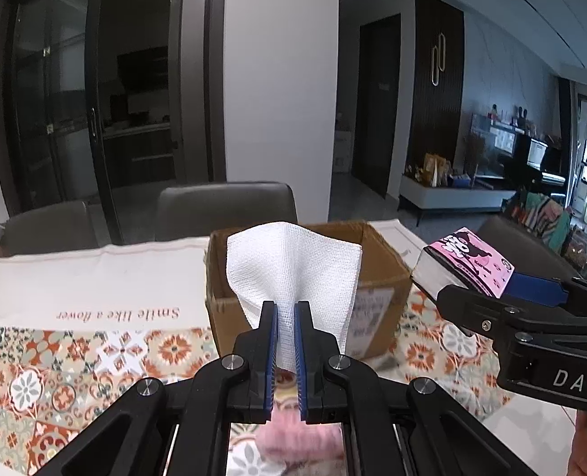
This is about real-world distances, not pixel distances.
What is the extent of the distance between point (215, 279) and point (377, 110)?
3139mm

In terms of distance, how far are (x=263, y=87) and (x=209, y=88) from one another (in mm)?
266

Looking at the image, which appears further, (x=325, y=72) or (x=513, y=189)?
(x=513, y=189)

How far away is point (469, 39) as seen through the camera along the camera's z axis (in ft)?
6.112

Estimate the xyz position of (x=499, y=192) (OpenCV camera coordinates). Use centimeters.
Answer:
(228.5, -49.9, 240.2)

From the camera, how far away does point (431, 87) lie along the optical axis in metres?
2.077

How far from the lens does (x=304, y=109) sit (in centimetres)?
131.0

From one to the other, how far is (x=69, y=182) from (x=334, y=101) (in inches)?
65.42

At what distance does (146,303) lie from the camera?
1.438ft

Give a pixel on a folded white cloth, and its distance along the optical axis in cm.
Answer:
[295, 275], 13.9 cm

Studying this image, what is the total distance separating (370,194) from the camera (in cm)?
302.7

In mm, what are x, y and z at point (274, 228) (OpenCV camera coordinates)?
(-10, -5, 154)

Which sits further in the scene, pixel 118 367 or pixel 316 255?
pixel 118 367

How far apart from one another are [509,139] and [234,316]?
12.183 ft

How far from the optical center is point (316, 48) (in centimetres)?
115.4

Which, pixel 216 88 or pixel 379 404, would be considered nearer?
pixel 379 404

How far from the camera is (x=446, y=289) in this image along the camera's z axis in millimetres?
125

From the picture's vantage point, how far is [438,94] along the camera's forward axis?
212.7 cm
